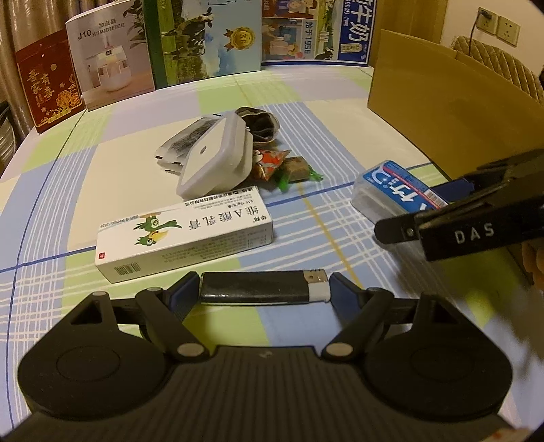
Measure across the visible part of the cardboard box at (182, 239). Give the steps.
Physical span ≈ 4.3 cm
Endpoints: (174, 205), (189, 265)
Span in pixels = √((189 − 174)² + (265 − 205)²) = 62 px
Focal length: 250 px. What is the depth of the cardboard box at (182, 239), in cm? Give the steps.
Depth = focal length × physical span ÷ span in pixels = 250 × 4.3 ÷ 62 = 17.3 cm
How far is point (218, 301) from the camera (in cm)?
14.6
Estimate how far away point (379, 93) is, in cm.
30.6
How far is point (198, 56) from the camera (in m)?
0.369
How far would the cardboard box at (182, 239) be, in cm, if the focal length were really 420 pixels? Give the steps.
Depth = focal length × physical span ÷ span in pixels = 420 × 4.3 ÷ 62 = 29.1 cm
